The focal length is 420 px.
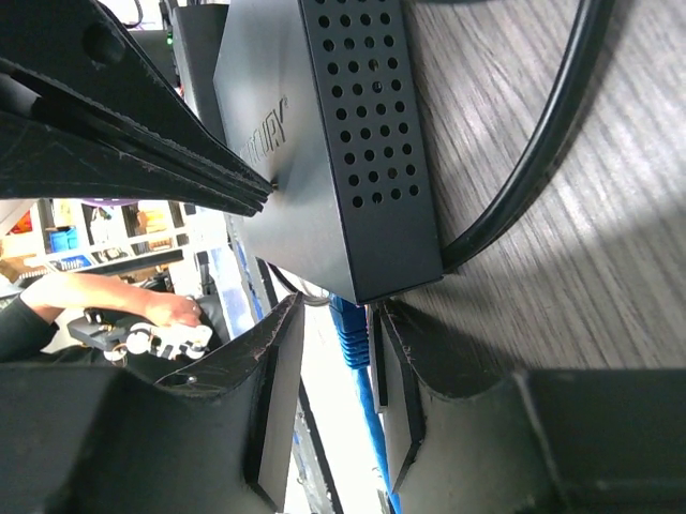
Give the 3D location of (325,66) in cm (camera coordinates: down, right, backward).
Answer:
(-4.2, -0.4, -9.2)

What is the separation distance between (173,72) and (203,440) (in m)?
0.493

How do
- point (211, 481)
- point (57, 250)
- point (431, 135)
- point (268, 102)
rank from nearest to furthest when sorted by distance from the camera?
1. point (211, 481)
2. point (431, 135)
3. point (268, 102)
4. point (57, 250)

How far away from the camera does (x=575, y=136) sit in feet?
0.226

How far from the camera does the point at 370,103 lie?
0.096m

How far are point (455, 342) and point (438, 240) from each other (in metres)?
0.029

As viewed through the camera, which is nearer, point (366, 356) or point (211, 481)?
point (211, 481)

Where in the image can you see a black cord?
[536, 160]

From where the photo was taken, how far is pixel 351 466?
0.827 feet

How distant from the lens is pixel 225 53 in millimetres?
176

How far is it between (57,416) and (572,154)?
7.7cm

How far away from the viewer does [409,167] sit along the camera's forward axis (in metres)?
0.102

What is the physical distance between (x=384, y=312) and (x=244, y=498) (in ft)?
0.214

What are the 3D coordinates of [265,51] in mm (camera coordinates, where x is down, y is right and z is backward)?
(-60, -23, -121)

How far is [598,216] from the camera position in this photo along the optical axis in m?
0.069

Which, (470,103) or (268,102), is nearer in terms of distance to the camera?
(470,103)

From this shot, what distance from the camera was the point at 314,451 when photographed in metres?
0.350

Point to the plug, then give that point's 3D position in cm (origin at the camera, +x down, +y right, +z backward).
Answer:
(351, 328), at (2.4, 0.2, -14.2)

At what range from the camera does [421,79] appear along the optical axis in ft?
0.336
